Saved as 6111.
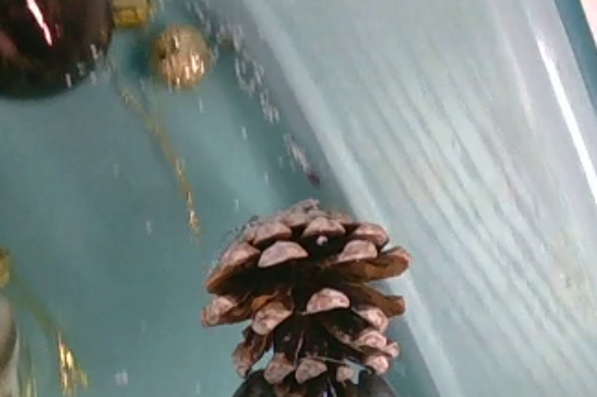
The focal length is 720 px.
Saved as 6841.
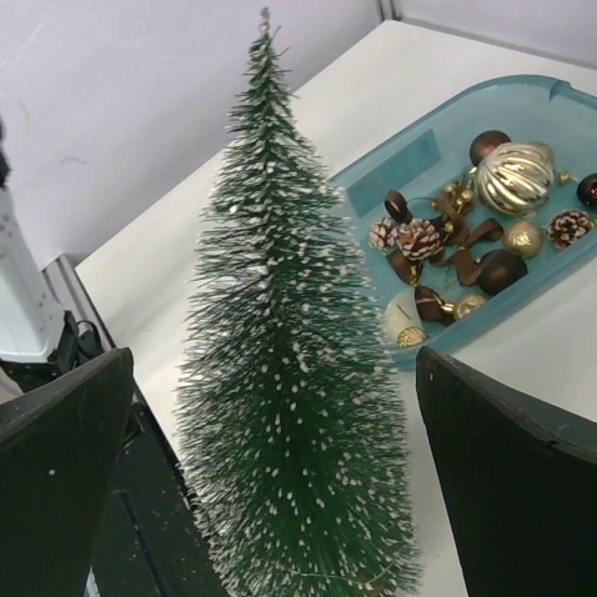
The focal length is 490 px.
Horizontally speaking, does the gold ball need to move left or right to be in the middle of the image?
left

